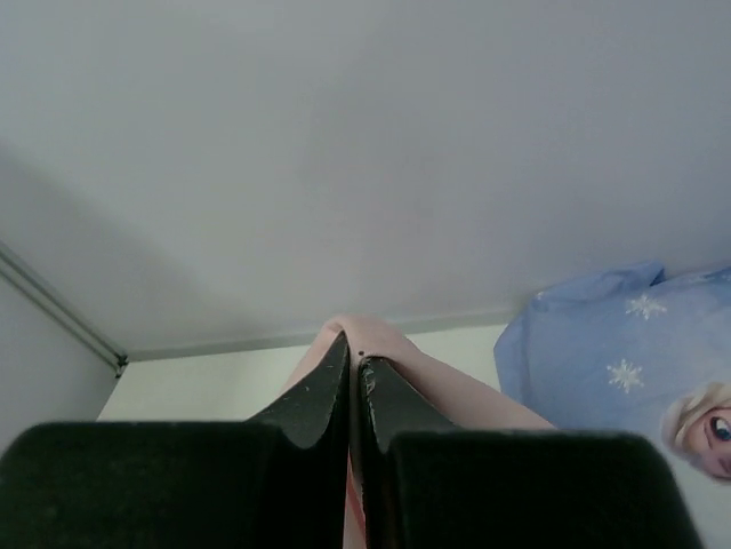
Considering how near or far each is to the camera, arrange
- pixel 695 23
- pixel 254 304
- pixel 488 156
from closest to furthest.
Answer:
pixel 695 23 → pixel 488 156 → pixel 254 304

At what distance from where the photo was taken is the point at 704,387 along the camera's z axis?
16.56 inches

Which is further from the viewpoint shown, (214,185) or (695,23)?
(214,185)

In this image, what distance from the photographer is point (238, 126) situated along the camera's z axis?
51.5 centimetres

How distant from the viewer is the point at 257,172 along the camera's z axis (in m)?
0.555

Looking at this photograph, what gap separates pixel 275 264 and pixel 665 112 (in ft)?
1.669

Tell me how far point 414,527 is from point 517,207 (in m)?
0.554

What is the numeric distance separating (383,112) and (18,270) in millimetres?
676

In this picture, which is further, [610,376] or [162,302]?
[162,302]

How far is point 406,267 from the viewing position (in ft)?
2.085

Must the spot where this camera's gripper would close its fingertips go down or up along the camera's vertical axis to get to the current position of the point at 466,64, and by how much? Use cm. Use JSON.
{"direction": "up", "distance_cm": 23.0}

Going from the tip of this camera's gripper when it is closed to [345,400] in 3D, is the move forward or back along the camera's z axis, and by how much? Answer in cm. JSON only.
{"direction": "back", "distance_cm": 6.0}

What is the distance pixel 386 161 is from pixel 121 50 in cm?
30.7

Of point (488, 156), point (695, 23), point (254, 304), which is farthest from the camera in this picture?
point (254, 304)

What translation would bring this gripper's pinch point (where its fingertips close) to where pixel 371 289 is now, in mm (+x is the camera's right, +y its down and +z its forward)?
(13, -3, 528)

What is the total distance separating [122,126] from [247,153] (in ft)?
0.502

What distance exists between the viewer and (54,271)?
0.748m

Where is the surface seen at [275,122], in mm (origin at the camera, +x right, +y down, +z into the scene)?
(-102, -176, 505)

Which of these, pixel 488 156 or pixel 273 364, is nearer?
pixel 488 156

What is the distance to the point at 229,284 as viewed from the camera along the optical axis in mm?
711

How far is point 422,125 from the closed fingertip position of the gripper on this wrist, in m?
0.391

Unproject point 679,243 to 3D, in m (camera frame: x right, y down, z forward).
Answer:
(0.389, -0.044, 0.550)

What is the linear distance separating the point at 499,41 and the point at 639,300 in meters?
0.321

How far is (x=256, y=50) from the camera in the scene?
453 mm

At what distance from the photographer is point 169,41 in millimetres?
457

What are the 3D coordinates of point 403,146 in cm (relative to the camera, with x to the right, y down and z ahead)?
(4.3, -14.9, 50.7)

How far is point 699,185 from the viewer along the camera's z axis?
19.50 inches
